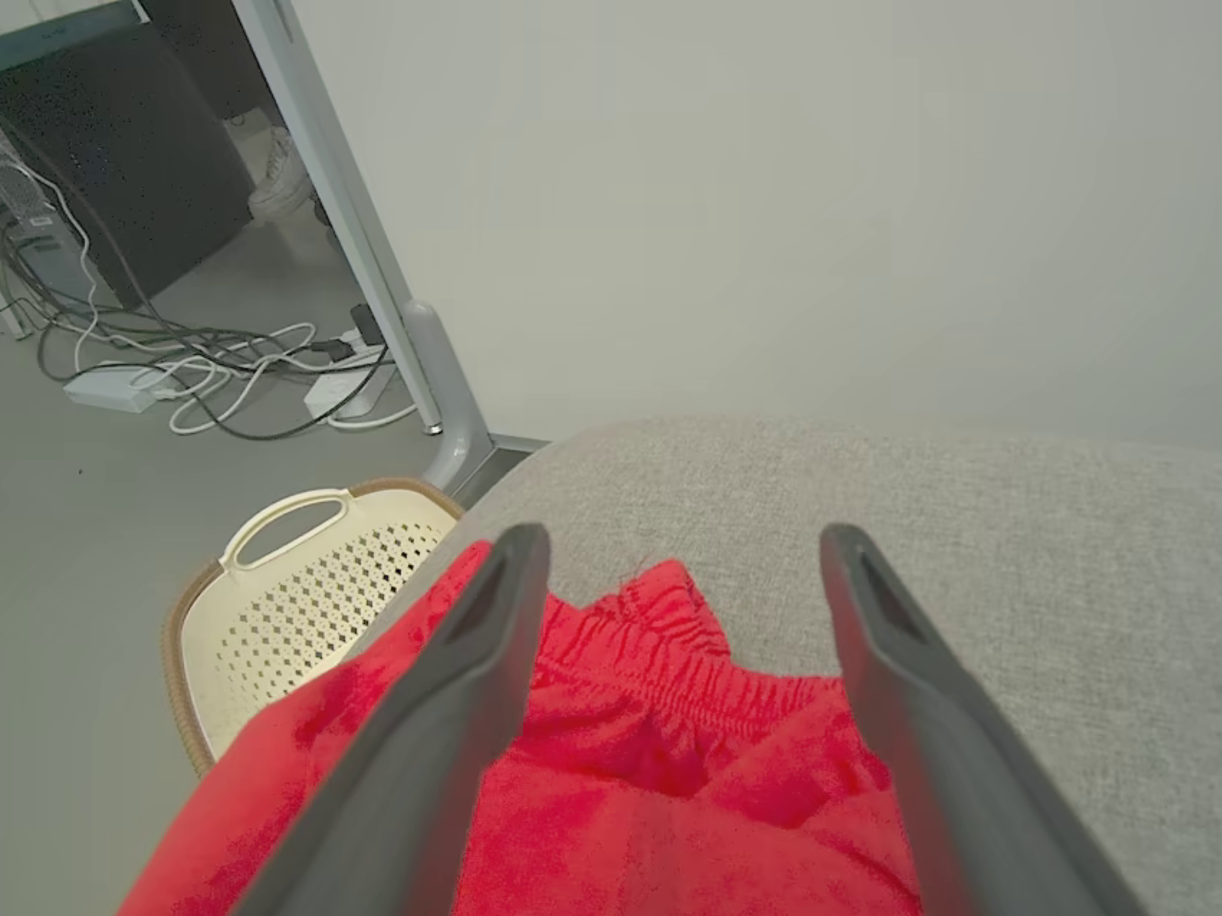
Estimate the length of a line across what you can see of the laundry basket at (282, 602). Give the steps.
True size ≈ 25.5 cm
Edge pixels: (176, 720), (394, 479)
Size in the image = √((394 - 176)² + (720 - 479)²) = 325 px
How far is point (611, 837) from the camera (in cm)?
13.3
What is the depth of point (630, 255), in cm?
58.2
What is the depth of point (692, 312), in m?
0.598
